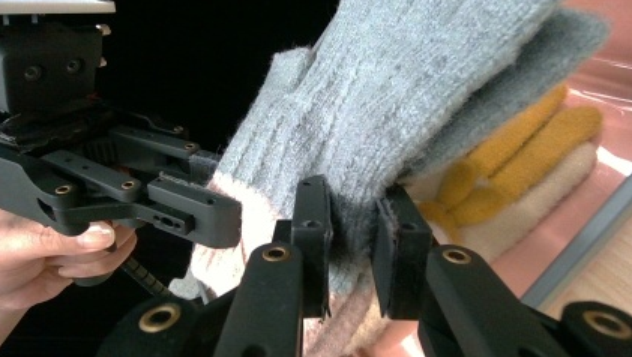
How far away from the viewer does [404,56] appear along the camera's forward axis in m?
0.096

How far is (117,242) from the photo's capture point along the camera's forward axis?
0.605 feet

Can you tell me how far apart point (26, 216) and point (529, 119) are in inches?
9.73

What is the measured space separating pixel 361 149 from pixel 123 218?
0.340ft

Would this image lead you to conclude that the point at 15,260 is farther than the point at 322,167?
Yes

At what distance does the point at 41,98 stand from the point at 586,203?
0.274 metres

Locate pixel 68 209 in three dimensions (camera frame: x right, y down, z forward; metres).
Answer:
(-0.094, 0.012, 0.123)

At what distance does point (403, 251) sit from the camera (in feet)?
0.234

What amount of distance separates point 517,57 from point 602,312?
0.196ft

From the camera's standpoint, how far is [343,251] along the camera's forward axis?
94 millimetres

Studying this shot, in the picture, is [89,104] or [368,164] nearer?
[368,164]

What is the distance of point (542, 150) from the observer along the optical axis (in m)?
0.172

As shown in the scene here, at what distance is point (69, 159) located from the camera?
0.142 m

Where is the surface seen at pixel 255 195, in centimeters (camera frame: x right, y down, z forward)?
(-2.7, 0.8, 14.4)

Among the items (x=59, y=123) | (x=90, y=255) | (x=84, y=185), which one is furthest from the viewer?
(x=90, y=255)

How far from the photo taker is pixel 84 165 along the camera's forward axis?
0.140 metres

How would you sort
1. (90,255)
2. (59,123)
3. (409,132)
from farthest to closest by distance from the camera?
(90,255) > (59,123) > (409,132)

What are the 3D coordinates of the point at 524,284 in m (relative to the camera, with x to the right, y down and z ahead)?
(0.110, 0.056, 0.171)

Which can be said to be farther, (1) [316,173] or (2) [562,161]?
(2) [562,161]

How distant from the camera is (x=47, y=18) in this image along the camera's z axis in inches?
5.91

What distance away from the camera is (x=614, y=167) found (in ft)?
0.537

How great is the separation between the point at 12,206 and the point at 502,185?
0.232m

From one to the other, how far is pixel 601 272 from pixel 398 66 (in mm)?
150
